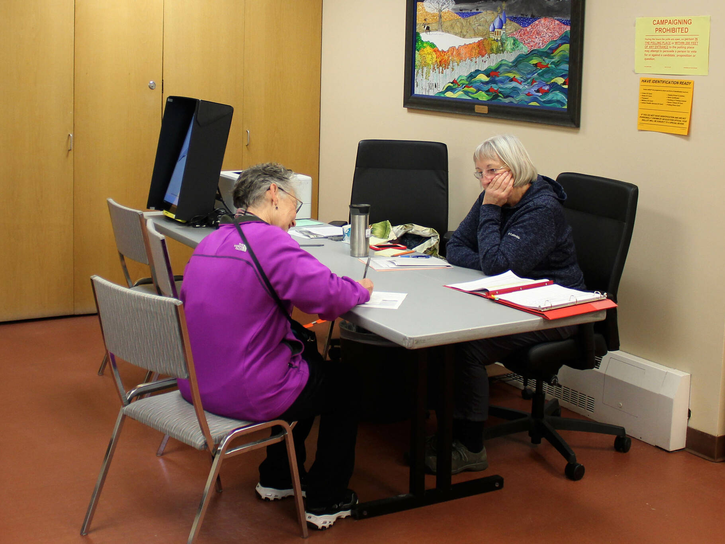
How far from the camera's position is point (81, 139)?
4.59 meters

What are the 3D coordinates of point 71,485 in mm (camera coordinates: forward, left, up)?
(2663, 993, -728)

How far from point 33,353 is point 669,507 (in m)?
3.11

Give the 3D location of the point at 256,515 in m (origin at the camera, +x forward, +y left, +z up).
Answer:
(2.51, 0.34, -0.78)

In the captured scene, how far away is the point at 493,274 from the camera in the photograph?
9.52 feet

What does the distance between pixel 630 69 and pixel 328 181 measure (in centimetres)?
257

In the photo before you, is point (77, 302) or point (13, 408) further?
point (77, 302)

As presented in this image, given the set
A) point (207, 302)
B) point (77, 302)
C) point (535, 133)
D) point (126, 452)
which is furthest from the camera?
point (77, 302)

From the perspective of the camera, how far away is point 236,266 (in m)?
2.18

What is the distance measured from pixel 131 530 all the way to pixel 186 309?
2.42ft

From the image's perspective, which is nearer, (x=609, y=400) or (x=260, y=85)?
(x=609, y=400)

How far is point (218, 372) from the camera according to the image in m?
2.19

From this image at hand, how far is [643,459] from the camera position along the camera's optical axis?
3023 mm

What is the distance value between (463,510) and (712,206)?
1.44m

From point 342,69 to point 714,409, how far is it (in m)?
3.19

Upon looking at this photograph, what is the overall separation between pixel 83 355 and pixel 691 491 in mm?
2926

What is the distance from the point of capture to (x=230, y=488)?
269cm

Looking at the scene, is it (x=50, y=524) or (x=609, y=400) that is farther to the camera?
(x=609, y=400)

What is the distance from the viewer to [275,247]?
220cm

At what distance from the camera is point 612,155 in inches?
130

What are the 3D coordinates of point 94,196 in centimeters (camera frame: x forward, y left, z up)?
(470, 161, 45)

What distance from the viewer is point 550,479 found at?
2842 mm

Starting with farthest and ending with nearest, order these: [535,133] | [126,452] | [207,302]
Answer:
[535,133] → [126,452] → [207,302]
